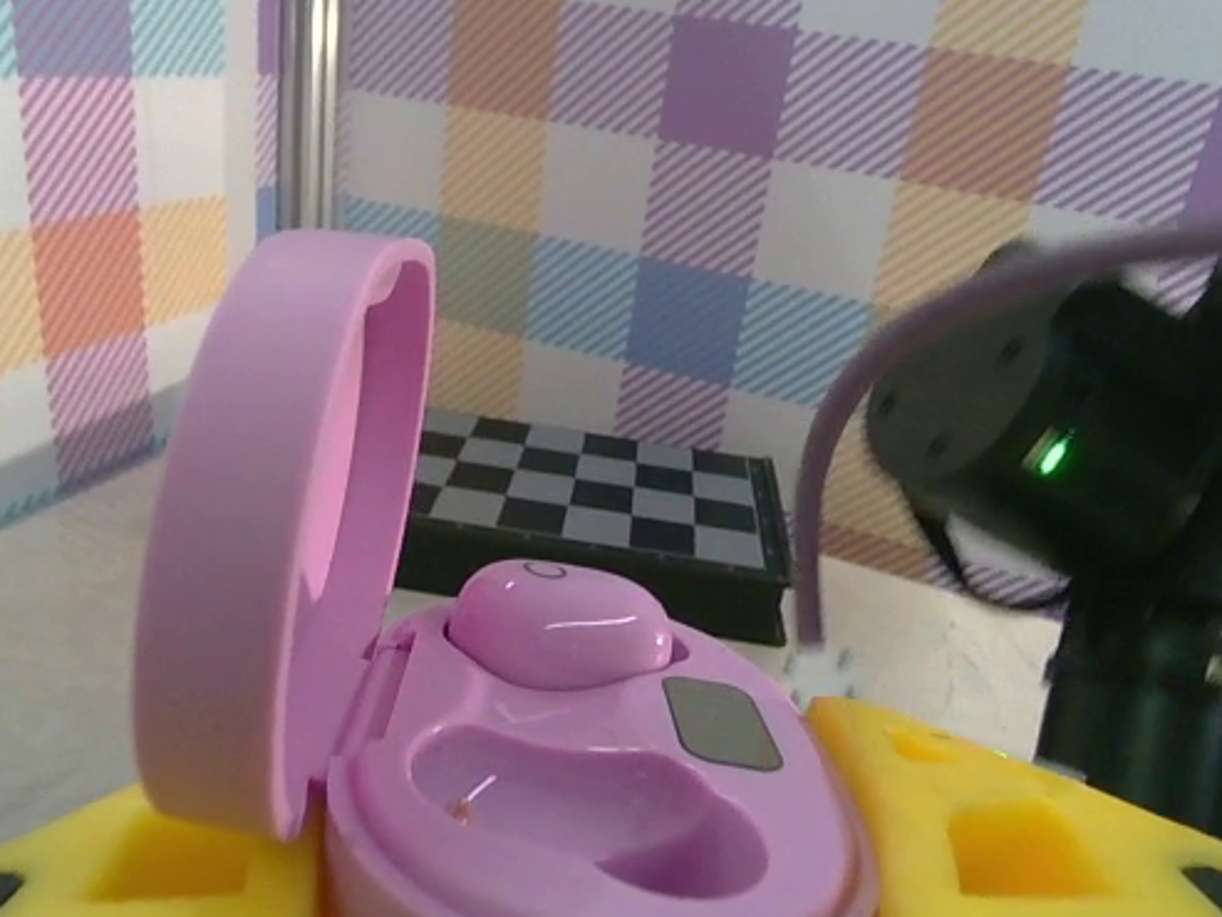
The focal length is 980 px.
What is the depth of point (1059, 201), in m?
0.639
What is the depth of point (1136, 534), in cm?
22.2
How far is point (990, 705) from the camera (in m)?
0.541
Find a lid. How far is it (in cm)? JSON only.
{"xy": [296, 437], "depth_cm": 5.3}
